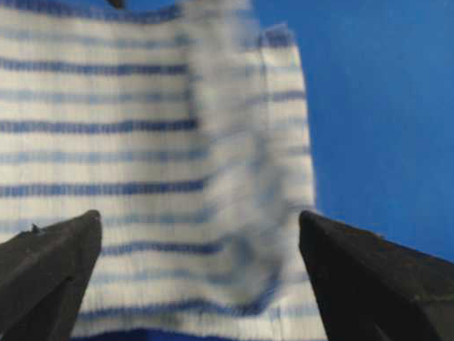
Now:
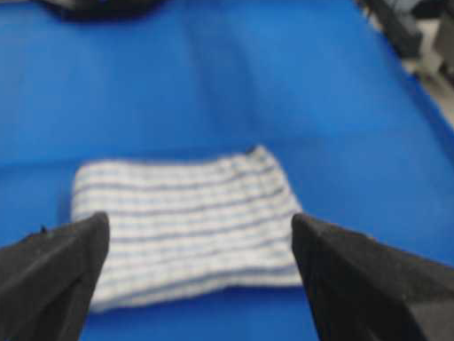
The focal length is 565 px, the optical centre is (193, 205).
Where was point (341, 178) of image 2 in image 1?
[405, 94]
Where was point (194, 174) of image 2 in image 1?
[124, 42]
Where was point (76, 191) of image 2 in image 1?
out of view
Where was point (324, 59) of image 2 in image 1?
out of view
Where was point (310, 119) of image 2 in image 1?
out of view
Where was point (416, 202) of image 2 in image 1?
out of view
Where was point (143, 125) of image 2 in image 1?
out of view
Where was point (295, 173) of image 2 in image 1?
[322, 68]
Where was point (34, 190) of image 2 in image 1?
out of view
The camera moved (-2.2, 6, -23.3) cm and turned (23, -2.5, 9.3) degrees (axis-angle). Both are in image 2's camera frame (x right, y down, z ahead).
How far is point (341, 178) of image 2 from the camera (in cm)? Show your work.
In image 1: (405, 94)
Lens distortion: small
Without the rotation = (405, 94) rotated by (-23, 2.5, -9.3) degrees = (429, 287)
Parallax in y = 287 − 178 = 109 px
Pixels from centre = 287 − 205 = 82 px
Depth = (focal length × move down − pixels from centre × move ahead) ÷ parallax = (565 × 6 − 82 × (-23.3)) ÷ 109 = (3390 − (-1910.6)) ÷ 109 = 5300.6 ÷ 109 = 48.6 cm
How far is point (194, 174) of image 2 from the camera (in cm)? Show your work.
In image 1: (124, 42)
Lens distortion: small
Without the rotation = (124, 42) rotated by (-23, 2.5, -9.3) degrees = (144, 284)
Parallax in y = 284 − 174 = 110 px
Pixels from centre = 284 − 205 = 79 px
Depth = (focal length × move down − pixels from centre × move ahead) ÷ parallax = (565 × 6 − 79 × (-23.3)) ÷ 110 = (3390 − (-1840.7)) ÷ 110 = 5230.7 ÷ 110 = 47.6 cm
